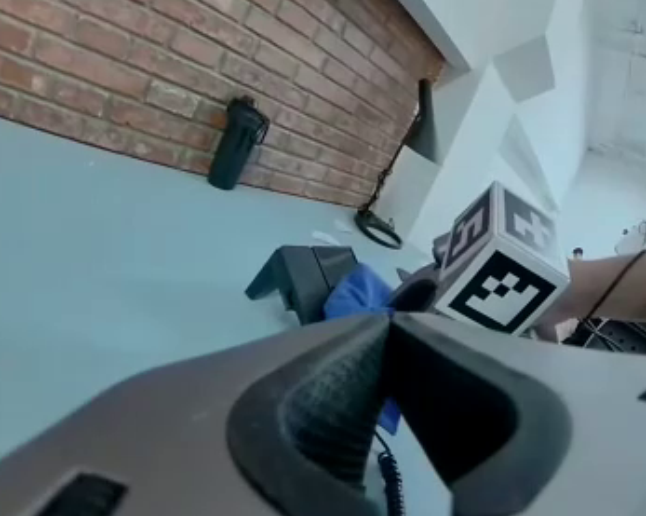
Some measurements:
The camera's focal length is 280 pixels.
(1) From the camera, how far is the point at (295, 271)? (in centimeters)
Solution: About 31 cm
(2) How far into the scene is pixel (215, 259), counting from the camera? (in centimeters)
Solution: About 42 cm
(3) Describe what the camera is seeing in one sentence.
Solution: A gripper with dark fingers points over a pale blue surface holding a dark bottle-like cylinder, a black angular object and some blue material, with a marker cube and someone's arm on the right and a brick wall behind.
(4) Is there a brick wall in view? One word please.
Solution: Yes
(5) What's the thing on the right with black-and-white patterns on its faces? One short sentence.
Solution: It's a white cube with square black-and-white fiducial markers on its faces.
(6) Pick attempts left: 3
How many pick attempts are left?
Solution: 3 attempts left
